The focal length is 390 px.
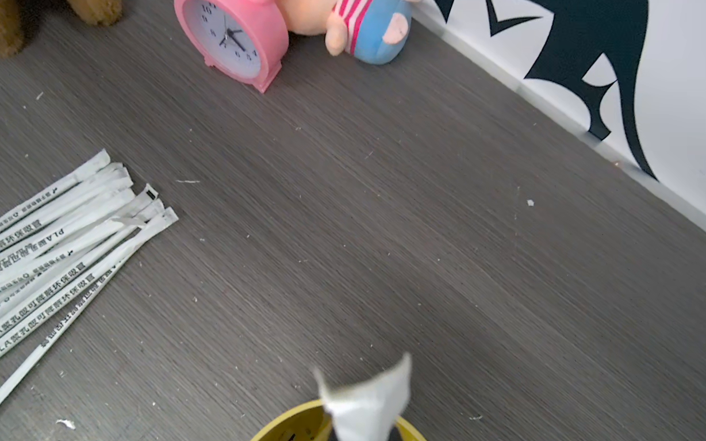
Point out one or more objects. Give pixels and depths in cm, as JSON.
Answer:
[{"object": "pink alarm clock", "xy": [232, 29], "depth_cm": 38.1}]

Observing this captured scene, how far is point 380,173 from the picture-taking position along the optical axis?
1.338 feet

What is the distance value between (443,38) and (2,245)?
19.93 inches

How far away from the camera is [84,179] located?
1.278ft

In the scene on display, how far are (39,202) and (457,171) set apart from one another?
41.0 centimetres

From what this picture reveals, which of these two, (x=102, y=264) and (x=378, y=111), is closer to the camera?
(x=102, y=264)

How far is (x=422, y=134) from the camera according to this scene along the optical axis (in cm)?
42.6

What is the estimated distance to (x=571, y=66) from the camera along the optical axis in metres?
0.415

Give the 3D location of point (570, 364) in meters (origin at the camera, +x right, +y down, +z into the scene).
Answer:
(0.202, 0.125, 0.348)

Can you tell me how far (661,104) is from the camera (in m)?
0.376

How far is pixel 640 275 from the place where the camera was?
38.2cm

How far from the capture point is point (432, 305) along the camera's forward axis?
1.187ft

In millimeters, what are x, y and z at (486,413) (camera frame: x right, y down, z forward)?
(118, 157, 331)

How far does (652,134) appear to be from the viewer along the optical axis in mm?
400

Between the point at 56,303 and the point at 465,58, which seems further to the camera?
the point at 465,58

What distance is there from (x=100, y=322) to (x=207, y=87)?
24.3 centimetres

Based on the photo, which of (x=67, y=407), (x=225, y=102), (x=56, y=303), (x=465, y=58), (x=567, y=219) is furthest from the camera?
(x=465, y=58)

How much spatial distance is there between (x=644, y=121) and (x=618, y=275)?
0.156 m
